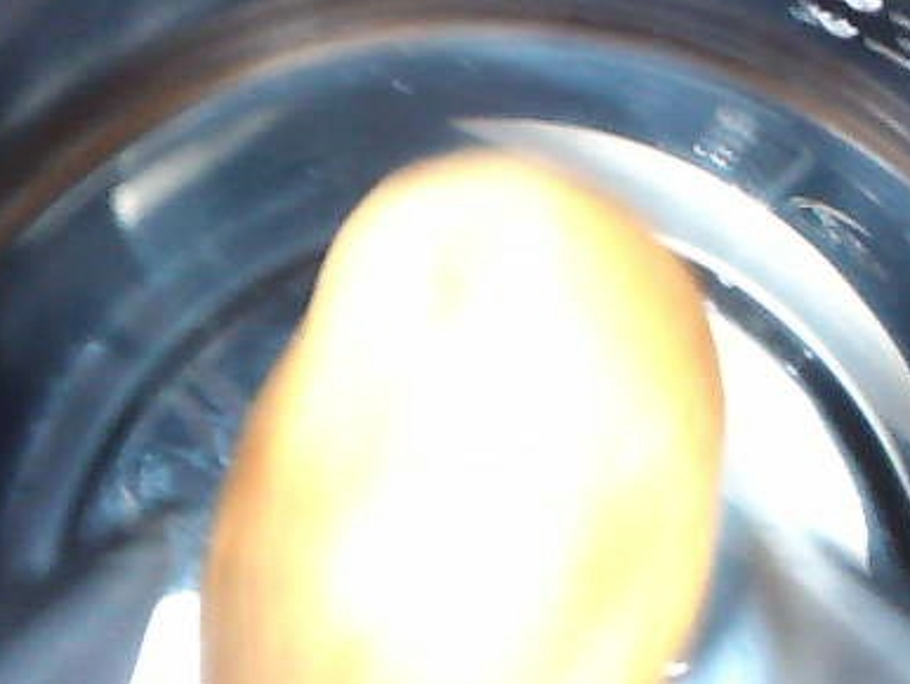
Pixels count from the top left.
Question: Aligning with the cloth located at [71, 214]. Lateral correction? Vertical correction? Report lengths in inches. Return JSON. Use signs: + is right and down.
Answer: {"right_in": null, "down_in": null}

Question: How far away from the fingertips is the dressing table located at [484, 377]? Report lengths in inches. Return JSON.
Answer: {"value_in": null}

